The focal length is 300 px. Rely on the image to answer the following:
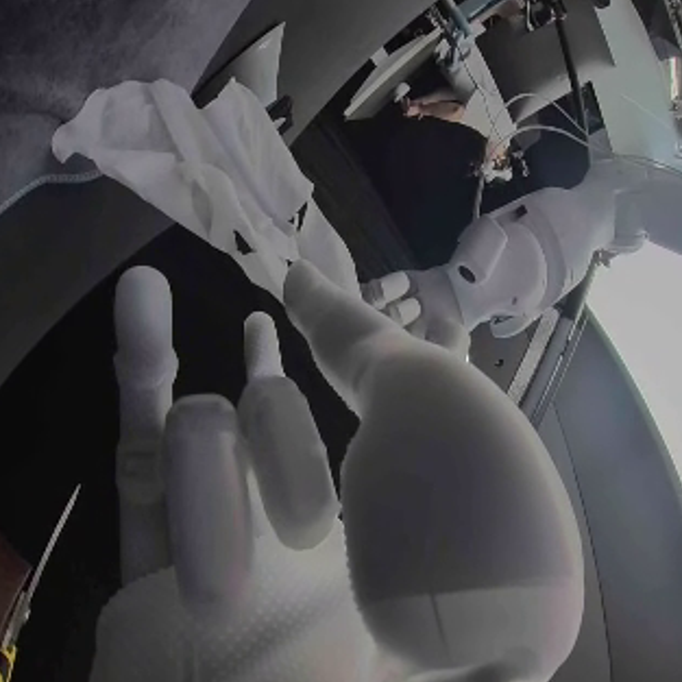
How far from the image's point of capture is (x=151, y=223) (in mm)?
304

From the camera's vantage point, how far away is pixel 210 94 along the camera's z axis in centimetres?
20.9

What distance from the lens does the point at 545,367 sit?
2.057ft

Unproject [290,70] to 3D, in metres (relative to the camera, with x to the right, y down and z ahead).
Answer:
(-0.058, -0.261, 0.300)

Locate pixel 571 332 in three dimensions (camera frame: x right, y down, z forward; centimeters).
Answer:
(55.2, -3.3, 58.2)

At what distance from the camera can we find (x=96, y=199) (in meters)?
0.17

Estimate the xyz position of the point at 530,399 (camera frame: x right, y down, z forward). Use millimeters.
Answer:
(475, 106, 642)

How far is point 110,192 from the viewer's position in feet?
0.60

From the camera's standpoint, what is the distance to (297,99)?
40.5 centimetres

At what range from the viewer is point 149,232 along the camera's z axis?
315 mm

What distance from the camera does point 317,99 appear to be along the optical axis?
0.48 m

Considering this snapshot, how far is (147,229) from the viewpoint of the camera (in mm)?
305
